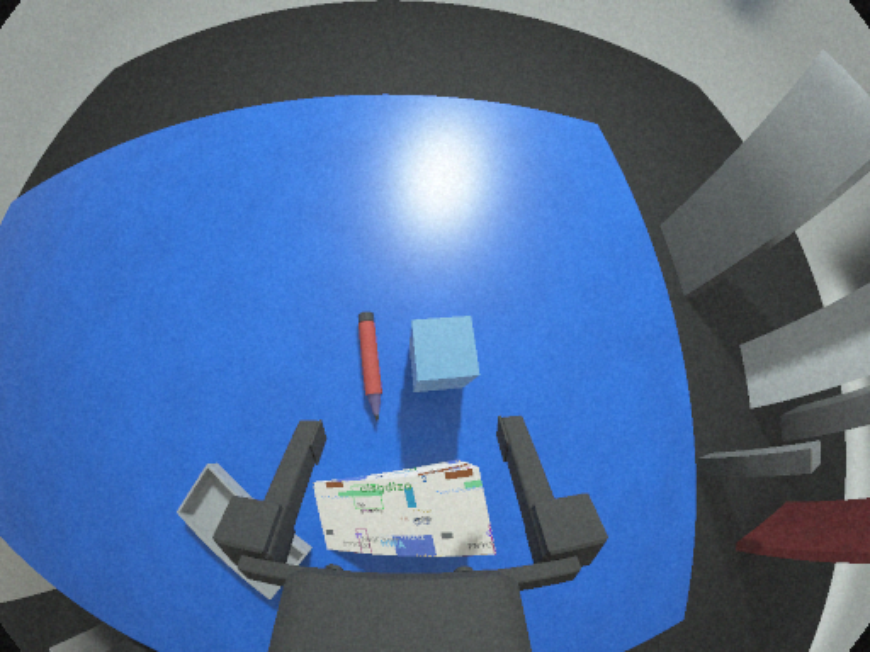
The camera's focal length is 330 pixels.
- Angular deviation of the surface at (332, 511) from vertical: 59 deg
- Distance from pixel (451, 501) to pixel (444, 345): 11 centimetres
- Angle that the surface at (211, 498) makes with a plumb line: 90 deg
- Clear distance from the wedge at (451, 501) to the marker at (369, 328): 4 centimetres
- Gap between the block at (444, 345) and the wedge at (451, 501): 6 centimetres
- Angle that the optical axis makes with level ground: 70 deg
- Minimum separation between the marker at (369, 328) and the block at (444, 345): 3 centimetres
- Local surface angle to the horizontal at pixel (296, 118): 0 deg
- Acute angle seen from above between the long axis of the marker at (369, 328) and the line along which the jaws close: 83 deg
